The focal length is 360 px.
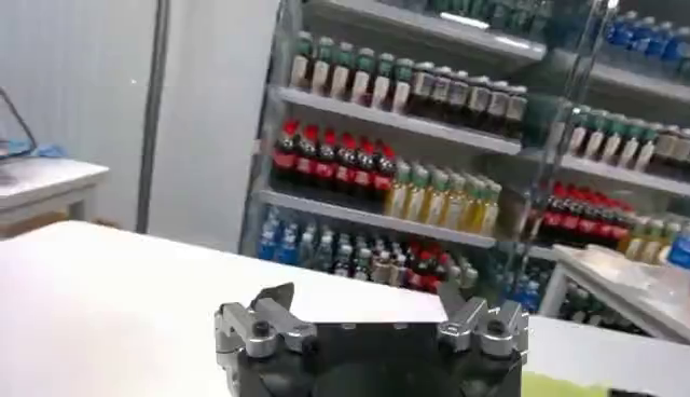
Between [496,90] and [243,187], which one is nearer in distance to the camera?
[496,90]

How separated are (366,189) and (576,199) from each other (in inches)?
32.13

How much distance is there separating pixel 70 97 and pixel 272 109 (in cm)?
118.6

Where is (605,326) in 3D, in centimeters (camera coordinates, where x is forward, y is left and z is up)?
(138.3, -101.6, -48.3)

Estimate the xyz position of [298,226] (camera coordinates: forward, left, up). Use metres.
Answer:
(1.422, 0.192, -0.091)

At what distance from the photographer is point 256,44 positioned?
1634 mm

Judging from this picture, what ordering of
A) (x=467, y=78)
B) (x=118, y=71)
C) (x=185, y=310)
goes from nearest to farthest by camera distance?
1. (x=185, y=310)
2. (x=467, y=78)
3. (x=118, y=71)

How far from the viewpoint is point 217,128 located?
1720 mm

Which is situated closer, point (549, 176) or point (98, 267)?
point (98, 267)

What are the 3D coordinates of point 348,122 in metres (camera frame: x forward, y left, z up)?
(1.513, -0.011, 0.342)

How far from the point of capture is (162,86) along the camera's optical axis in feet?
5.512

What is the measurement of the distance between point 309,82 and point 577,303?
4.336ft

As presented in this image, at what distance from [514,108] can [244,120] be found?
1180mm

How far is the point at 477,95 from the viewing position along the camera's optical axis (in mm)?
1260

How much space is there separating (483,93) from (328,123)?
0.621 m

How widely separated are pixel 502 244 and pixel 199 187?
1.416m

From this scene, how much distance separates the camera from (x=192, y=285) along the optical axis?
1.513ft

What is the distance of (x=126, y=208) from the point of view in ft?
5.914

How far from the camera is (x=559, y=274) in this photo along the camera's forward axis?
118.8cm

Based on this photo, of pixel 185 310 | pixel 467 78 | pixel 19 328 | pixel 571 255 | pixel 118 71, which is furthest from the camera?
pixel 118 71

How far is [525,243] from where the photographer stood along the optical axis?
1.241 metres

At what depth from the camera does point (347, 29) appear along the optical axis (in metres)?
1.439

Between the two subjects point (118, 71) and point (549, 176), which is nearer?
point (549, 176)
